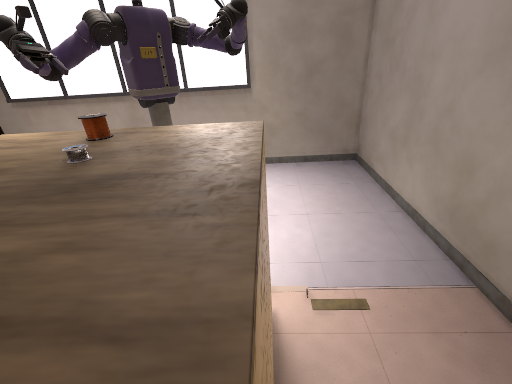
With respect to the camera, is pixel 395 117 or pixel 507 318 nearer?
pixel 507 318

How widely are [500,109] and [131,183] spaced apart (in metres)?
1.67

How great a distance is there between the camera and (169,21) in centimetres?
103.7

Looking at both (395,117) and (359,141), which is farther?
(359,141)

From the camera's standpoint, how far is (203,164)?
20.49 inches

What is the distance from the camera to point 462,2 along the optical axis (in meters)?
1.44

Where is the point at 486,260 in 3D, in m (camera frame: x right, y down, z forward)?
(1.237, 0.368, 1.344)

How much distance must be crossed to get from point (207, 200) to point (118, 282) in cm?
16.7

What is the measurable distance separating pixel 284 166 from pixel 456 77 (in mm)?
1969

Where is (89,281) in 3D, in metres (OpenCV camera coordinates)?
(-0.160, 0.086, 0.240)

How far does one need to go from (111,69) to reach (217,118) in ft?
4.36

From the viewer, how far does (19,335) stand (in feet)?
0.63

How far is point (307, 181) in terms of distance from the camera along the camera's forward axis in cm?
279.7

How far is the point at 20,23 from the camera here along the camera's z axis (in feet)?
2.18

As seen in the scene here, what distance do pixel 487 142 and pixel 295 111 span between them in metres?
2.04

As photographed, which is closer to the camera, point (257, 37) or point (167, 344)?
point (167, 344)

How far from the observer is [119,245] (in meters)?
0.29

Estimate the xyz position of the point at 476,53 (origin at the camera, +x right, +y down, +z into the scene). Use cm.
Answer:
(119.7, -75.2, 135.9)

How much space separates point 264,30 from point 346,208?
208.2 cm

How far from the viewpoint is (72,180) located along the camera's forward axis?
0.48 m

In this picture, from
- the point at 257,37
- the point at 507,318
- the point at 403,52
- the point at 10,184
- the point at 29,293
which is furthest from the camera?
the point at 257,37

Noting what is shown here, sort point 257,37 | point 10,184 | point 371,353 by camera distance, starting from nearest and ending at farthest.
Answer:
point 10,184
point 371,353
point 257,37

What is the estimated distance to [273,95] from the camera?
3.00 metres
